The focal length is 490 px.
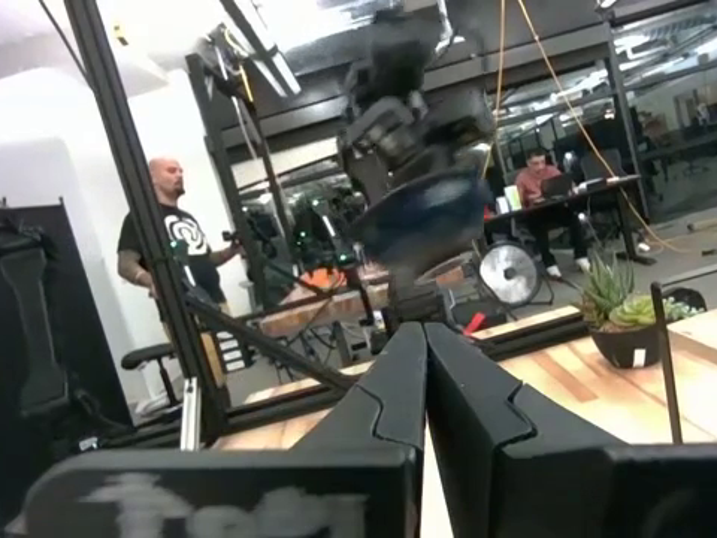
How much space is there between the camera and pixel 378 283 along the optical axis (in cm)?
193.2

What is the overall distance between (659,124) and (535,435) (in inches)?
201.00

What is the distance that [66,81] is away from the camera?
3.67 m

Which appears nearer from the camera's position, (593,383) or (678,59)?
(593,383)

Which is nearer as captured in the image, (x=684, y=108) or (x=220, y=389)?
(x=220, y=389)

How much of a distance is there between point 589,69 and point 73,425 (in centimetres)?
470.3

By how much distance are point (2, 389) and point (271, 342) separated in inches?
104.97

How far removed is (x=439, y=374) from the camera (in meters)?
0.09

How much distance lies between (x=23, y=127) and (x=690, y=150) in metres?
5.45

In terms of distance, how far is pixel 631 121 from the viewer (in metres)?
4.22

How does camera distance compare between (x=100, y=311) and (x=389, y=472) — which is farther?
(x=100, y=311)

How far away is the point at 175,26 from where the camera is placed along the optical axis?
3.66m

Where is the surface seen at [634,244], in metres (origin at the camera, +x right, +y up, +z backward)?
(2.527, 0.226, -4.310)

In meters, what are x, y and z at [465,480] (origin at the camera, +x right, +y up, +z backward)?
(0.017, -0.034, -0.076)

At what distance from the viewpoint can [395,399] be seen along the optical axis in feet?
0.23

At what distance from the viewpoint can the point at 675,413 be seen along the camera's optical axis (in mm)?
344

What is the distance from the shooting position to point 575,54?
13.879ft

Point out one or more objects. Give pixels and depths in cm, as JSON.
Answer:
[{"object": "table", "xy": [266, 423], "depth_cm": 80.4}]
